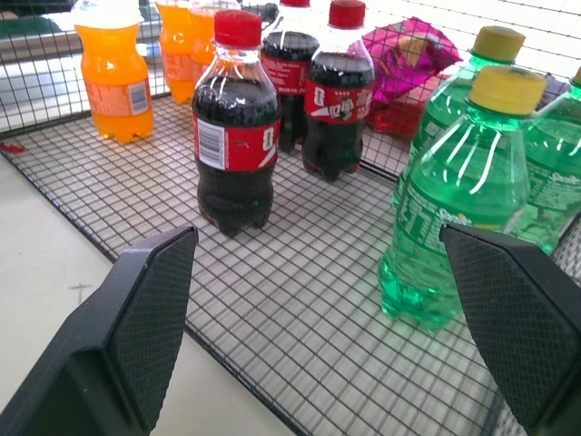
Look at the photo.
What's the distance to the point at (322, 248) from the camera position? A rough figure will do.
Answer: About 30 centimeters.
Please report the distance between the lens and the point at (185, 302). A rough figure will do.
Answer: About 9 centimeters.
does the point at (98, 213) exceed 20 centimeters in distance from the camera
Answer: Yes.
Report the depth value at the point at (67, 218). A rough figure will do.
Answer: About 29 centimeters.
